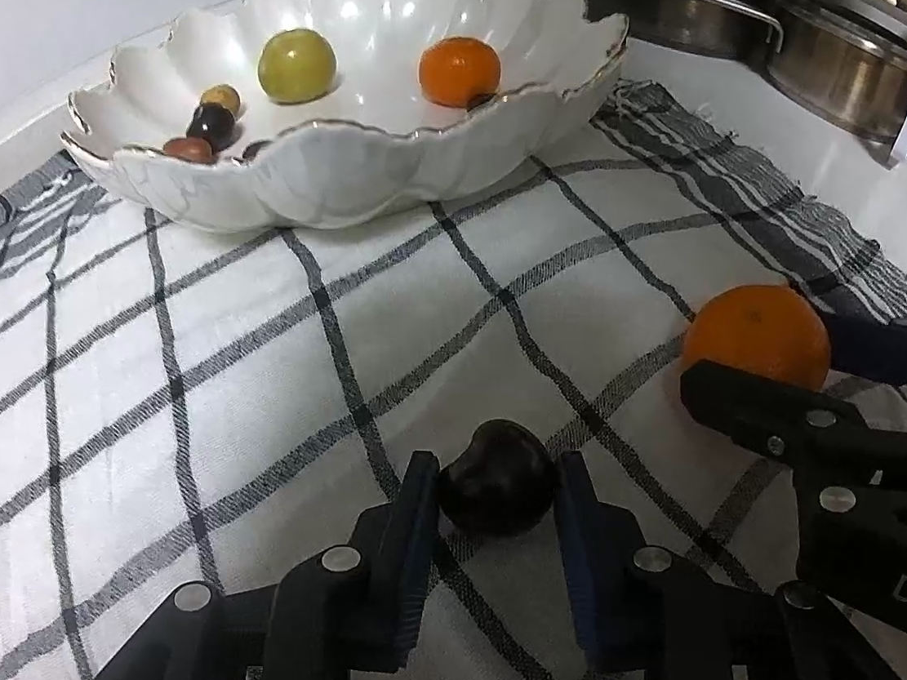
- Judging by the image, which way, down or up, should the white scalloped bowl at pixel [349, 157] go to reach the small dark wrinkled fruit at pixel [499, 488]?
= down
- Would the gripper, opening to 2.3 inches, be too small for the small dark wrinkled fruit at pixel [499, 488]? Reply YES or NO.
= NO
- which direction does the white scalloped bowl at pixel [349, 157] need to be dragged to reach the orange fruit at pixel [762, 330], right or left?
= right
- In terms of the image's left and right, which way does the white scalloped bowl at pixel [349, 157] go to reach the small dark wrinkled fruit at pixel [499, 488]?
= right
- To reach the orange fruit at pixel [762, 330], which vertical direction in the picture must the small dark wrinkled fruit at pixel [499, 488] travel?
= up
